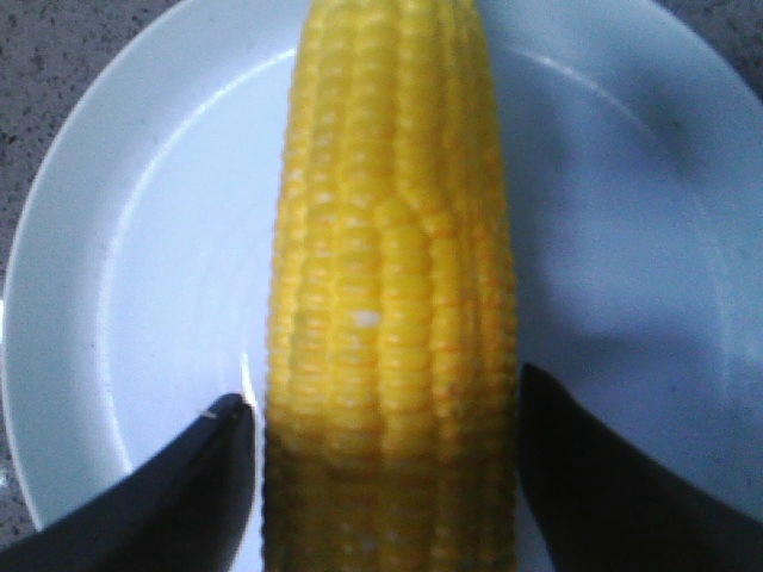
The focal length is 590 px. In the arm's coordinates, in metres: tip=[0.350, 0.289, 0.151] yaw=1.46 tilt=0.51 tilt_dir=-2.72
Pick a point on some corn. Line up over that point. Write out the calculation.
Corn: at (394, 238)
Spot straight below the gripper: (392, 433)
Error right in the picture ≈ 0.009 m
Error up in the picture ≈ 0.035 m
Picture right, in the arm's axes = (cos(yaw), sin(yaw)) = (cos(1.46), sin(1.46)) = (0.111, 0.994)
Picture up, in the arm's axes = (-sin(yaw), cos(yaw)) = (-0.994, 0.111)
Move = error right * picture right + error up * picture up = 0.009 * (0.111, 0.994) + 0.035 * (-0.994, 0.111) = (-0.034, 0.013) m
Goal = tip + move = (0.350, 0.289) + (-0.034, 0.013) = (0.316, 0.302) m
Length of the move = sqrt((-0.034)^2 + 0.013^2) = 0.036 m
Lined up to begin with (within 0.02 m)? 0.036 >= 0.02, so no
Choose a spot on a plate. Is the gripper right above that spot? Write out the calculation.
Plate: at (156, 238)
Spot straight below the gripper: (392, 433)
Error right in the picture ≈ -0.069 m
Error up in the picture ≈ 0.046 m
Picture right, in the arm's axes = (cos(yaw), sin(yaw)) = (cos(1.46), sin(1.46)) = (0.111, 0.994)
Picture up, in the arm's axes = (-sin(yaw), cos(yaw)) = (-0.994, 0.111)
Move = error right * picture right + error up * picture up = -0.069 * (0.111, 0.994) + 0.046 * (-0.994, 0.111) = (-0.053, -0.063) m
Goal = tip + move = (0.350, 0.289) + (-0.053, -0.063) = (0.297, 0.226) m
Length of the move = sqrt((-0.053)^2 + (-0.063)^2) = 0.082 m
Lined up (within 0.02 m)? 0.082 >= 0.02, so no
